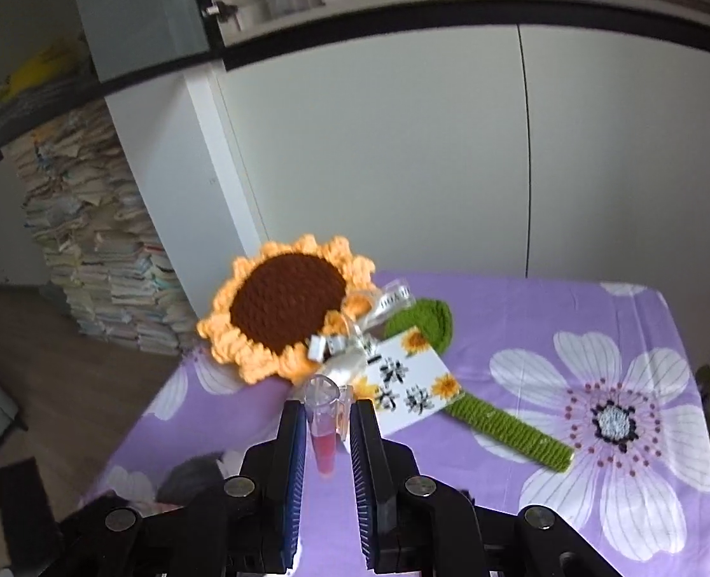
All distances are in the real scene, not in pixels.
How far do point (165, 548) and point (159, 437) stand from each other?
35.5cm

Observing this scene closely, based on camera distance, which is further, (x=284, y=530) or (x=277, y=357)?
(x=277, y=357)

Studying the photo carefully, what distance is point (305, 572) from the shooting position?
229mm

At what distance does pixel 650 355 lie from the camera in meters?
0.321

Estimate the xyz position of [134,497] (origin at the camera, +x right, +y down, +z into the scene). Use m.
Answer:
(-0.208, 0.198, 0.291)

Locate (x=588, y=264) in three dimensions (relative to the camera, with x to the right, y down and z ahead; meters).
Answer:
(0.429, -0.048, 0.629)

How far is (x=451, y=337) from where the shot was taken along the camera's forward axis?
1.297ft

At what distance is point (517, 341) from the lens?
382 mm

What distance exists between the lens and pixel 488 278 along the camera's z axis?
473 millimetres

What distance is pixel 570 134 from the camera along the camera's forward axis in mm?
513

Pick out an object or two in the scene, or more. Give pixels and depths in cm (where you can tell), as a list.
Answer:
- red pen (324, 435)
- card (406, 384): 32.9 cm

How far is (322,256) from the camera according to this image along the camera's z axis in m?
0.476

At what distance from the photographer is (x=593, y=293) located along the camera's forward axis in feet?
1.366

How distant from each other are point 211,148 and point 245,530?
0.701 m

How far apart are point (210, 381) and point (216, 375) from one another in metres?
0.010

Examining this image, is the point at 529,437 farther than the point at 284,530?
Yes

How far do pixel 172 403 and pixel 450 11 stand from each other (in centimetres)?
65.5

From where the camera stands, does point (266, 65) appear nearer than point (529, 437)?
No
